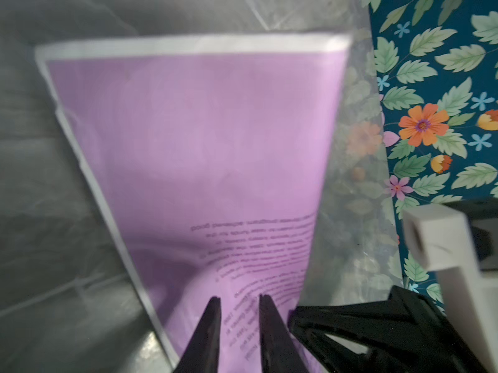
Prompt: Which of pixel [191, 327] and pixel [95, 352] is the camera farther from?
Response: pixel [191, 327]

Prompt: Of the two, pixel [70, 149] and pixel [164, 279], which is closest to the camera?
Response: pixel [70, 149]

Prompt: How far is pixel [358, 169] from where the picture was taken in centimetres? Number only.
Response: 33.5

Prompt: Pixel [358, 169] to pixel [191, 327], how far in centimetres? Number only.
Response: 32.0

